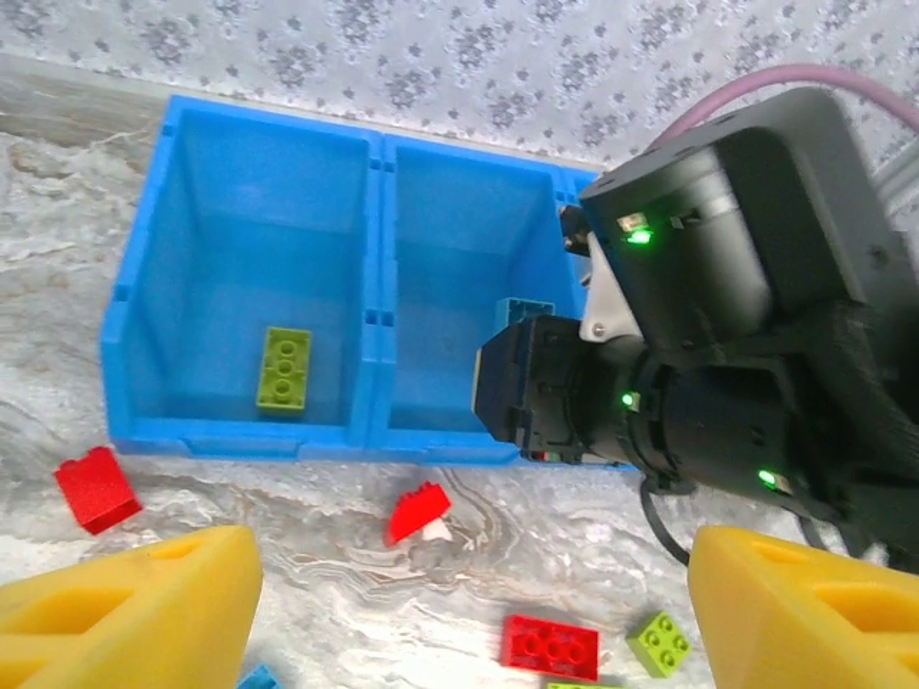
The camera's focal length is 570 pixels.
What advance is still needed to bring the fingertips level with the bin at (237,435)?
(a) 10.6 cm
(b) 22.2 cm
b

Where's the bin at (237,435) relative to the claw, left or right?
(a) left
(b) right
a

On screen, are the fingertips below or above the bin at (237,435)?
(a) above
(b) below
b

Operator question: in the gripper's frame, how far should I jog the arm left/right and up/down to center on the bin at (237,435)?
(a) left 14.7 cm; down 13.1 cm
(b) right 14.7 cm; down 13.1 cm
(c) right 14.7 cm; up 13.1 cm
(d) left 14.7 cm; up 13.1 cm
a

